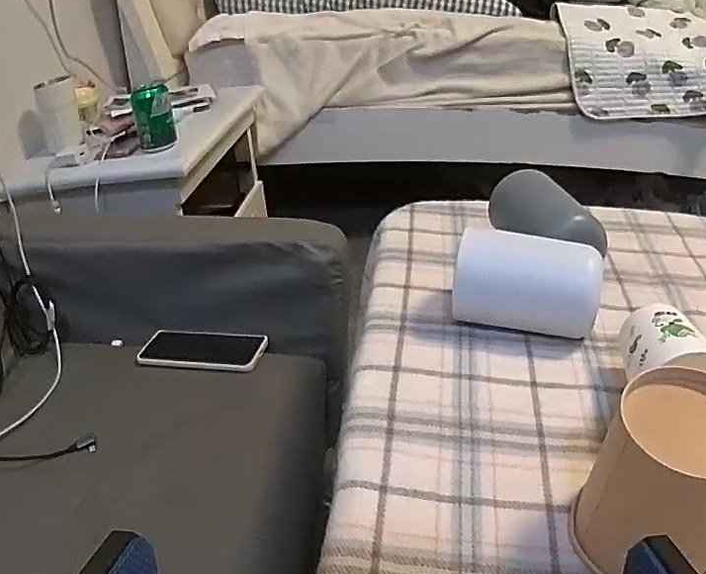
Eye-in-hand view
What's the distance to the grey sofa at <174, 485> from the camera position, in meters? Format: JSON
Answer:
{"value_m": 0.583}
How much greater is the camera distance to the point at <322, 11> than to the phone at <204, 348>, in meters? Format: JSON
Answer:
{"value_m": 0.666}
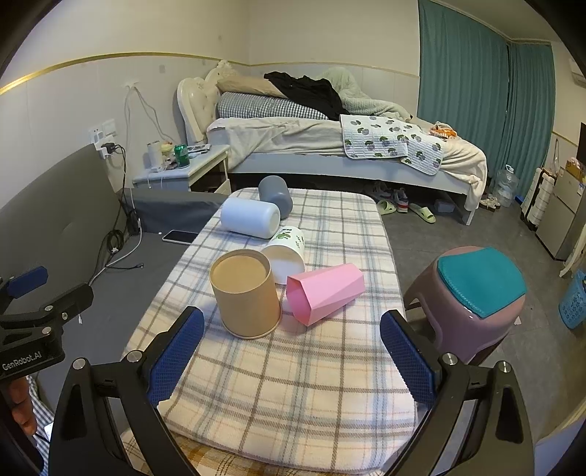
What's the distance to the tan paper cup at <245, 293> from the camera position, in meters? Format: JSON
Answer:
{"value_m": 0.228}
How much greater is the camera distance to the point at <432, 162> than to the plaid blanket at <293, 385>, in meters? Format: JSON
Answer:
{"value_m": 0.928}
